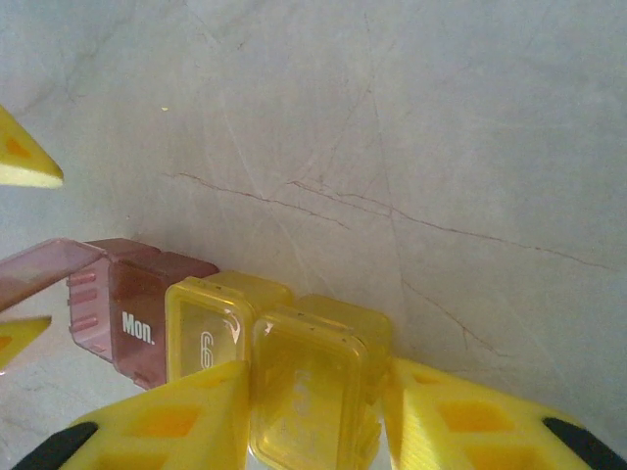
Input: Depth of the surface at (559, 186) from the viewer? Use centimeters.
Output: 7.5 centimetres
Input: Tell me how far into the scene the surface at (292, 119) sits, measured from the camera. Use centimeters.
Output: 10.4 centimetres
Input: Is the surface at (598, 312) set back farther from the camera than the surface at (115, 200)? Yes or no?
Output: no
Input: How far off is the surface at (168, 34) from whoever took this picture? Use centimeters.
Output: 12.4 centimetres
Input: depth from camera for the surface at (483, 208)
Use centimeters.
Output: 8.3 centimetres
